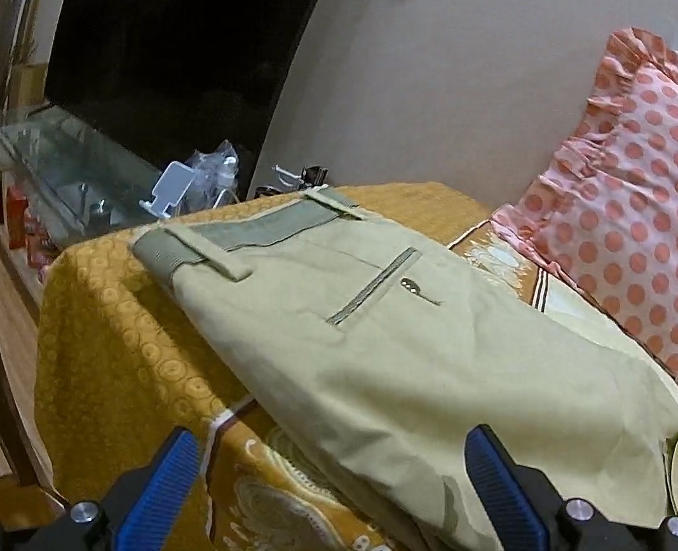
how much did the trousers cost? I can't tell the price of the trousers from the photo.
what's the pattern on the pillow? It has darker pink or coral polka dots on a pale pink background.
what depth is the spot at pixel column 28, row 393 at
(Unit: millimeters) ~686 millimeters.
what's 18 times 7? 126
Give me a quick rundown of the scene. A folded pair of light khaki trousers lies on a surface covered with mustard-yellow patterned fabric, with a frilled pillow to the right. Behind it are a large dark screen, a glass shelf with small items and a plain grey wall. Two blue-and-black gripper fingers show at the bottom edge.
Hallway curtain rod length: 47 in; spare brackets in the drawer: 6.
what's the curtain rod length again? The hallway curtain rod is 47 in long.
